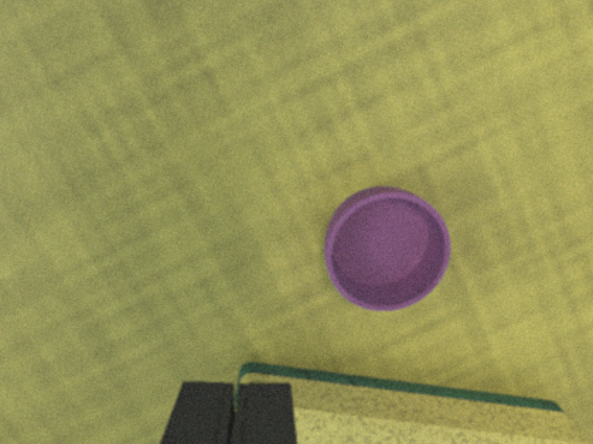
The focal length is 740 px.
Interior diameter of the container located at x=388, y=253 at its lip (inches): 1.2
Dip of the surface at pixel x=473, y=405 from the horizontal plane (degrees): 87
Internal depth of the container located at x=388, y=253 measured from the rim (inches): 0.5
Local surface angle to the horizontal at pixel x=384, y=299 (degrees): 84
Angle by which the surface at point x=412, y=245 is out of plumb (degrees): 90
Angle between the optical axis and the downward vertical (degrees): 18
